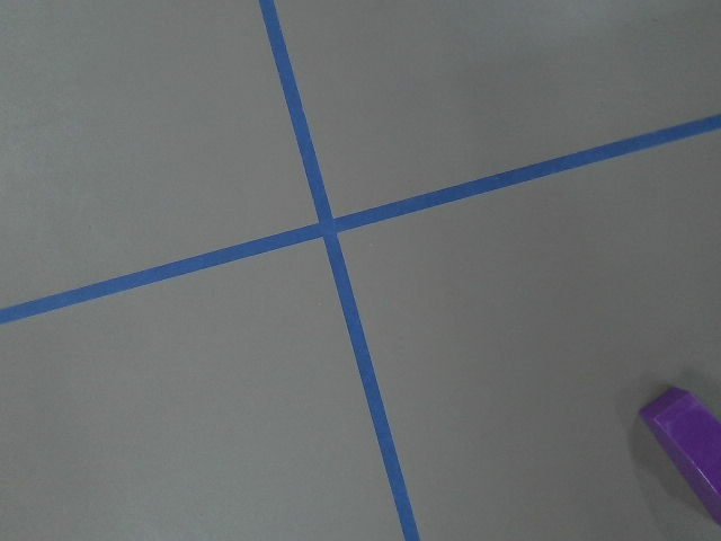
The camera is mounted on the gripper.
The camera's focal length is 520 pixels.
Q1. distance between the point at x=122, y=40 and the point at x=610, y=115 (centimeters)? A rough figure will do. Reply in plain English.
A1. 35 centimeters

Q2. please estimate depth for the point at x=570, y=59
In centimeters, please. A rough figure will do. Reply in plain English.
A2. Roughly 37 centimeters from the viewpoint.

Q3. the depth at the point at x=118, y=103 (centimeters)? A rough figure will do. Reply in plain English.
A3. I'd say 37 centimeters.

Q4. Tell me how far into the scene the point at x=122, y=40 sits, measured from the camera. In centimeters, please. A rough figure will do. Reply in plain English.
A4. It's 37 centimeters away.

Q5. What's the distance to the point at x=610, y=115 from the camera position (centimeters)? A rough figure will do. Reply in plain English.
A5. Estimated at 36 centimeters.

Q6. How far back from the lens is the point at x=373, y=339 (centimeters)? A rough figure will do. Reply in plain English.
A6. It's roughly 36 centimeters from the lens.

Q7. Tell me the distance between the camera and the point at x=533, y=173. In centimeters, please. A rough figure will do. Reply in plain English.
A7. About 36 centimeters from the camera.

